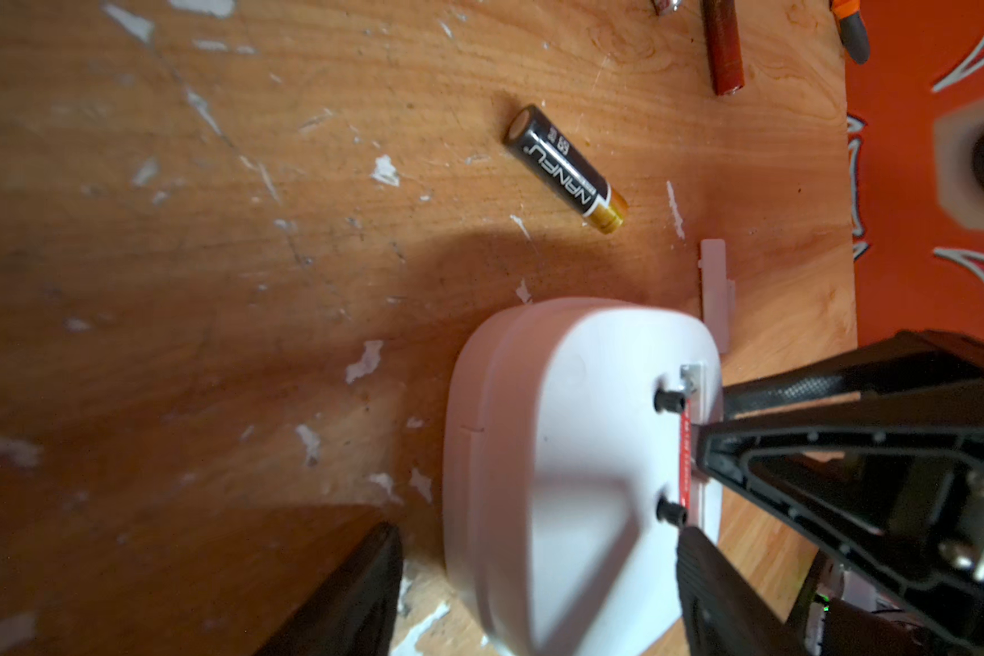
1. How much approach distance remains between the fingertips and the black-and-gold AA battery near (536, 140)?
approx. 6.2cm
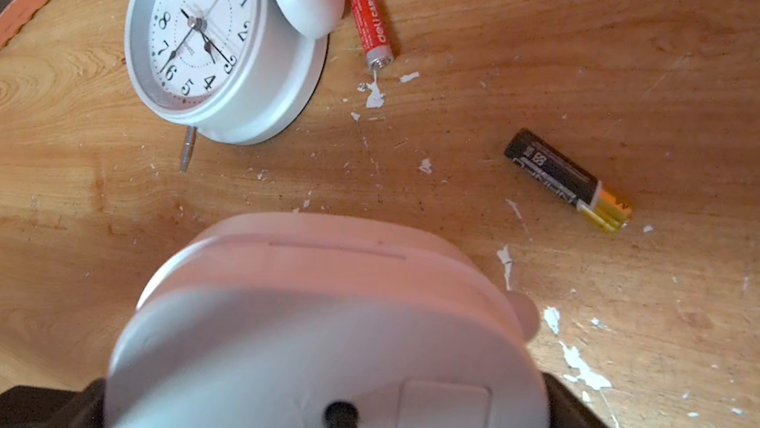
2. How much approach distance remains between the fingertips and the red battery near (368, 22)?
approx. 16.1cm
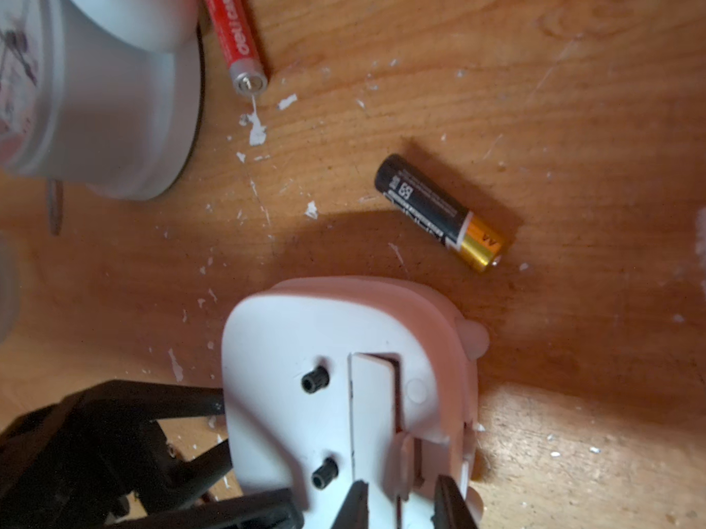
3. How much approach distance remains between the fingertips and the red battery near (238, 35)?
approx. 10.4cm
